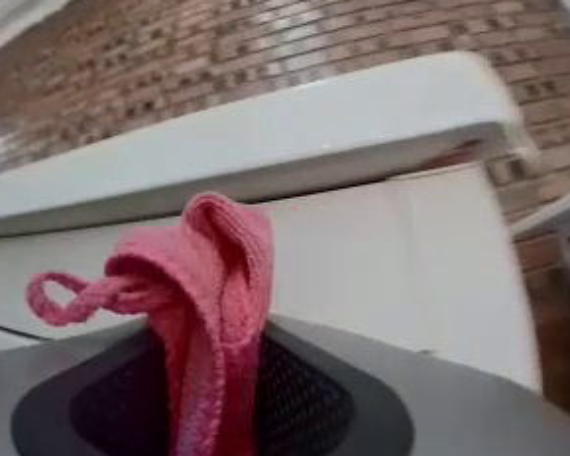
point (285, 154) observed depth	141 millimetres
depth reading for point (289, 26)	763 millimetres
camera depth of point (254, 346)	100 millimetres
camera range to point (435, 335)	142 millimetres
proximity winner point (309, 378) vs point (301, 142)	point (309, 378)
